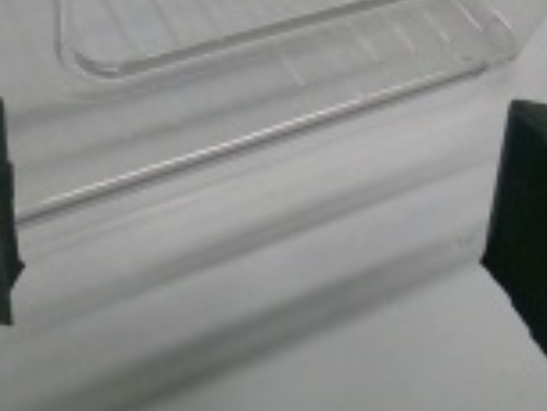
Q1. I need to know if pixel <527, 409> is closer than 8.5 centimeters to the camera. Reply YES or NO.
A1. NO.

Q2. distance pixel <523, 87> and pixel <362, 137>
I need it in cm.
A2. 4.8 centimeters.

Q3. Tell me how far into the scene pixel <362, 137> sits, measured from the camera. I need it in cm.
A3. 17.7 centimeters.

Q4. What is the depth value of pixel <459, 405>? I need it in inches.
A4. 5.8 inches.

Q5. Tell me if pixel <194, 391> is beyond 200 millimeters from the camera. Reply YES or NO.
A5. NO.

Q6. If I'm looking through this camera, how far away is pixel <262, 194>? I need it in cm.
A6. 16.4 centimeters.

